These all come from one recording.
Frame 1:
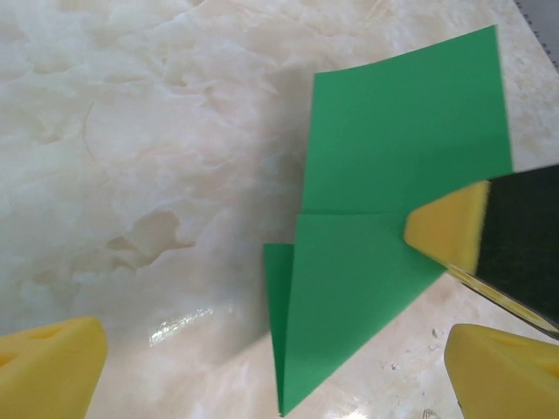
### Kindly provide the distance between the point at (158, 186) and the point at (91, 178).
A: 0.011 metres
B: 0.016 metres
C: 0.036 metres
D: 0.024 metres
C

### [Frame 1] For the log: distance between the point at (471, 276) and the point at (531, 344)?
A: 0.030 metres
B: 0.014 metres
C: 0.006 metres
A

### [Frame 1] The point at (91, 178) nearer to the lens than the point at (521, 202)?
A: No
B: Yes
A

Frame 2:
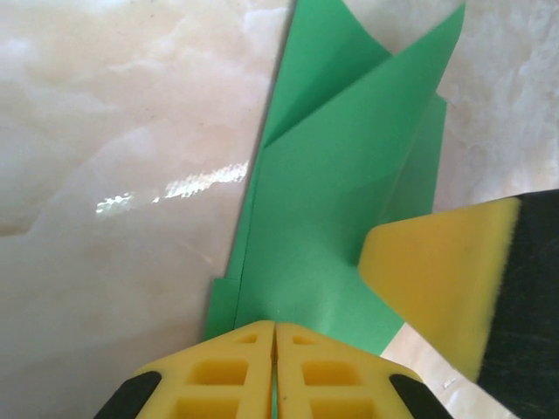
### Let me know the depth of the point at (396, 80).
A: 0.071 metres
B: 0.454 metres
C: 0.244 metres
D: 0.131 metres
D

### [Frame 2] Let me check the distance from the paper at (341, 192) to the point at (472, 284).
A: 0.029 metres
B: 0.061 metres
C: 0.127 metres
B

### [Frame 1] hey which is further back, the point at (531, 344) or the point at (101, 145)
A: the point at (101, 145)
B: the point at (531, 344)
A

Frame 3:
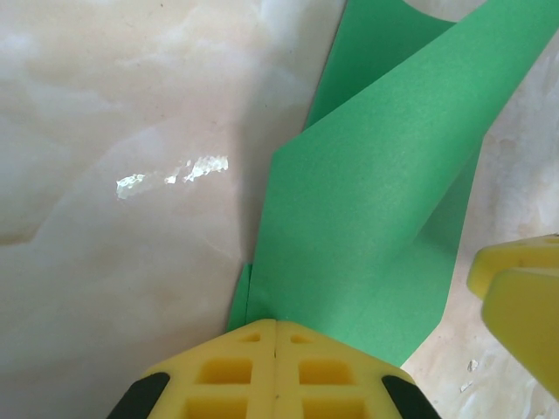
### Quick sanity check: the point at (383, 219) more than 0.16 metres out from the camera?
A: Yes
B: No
B

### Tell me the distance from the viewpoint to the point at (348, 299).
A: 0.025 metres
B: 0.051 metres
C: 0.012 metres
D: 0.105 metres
D

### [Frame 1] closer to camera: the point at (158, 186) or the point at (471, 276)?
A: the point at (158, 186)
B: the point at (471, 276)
B

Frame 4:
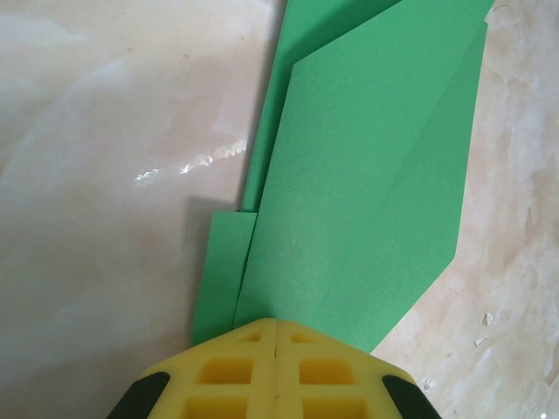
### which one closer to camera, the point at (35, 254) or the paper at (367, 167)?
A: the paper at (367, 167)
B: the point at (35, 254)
B

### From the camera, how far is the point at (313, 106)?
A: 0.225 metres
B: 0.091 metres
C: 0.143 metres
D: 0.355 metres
B

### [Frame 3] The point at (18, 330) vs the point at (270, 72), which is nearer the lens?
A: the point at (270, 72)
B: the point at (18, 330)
B

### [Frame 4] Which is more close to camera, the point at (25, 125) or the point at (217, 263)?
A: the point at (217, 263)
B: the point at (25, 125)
B

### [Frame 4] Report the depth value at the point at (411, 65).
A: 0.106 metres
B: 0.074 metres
A

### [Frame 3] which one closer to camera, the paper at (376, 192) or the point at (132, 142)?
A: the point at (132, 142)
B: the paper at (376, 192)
A

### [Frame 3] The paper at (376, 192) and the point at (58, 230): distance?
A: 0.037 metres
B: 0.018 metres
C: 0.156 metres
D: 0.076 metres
D

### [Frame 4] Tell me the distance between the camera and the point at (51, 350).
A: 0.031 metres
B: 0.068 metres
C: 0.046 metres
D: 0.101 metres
B

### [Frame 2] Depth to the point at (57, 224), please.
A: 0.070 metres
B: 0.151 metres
A

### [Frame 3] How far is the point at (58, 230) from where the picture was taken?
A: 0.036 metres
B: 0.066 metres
B

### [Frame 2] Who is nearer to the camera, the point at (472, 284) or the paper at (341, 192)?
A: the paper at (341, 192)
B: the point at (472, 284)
B

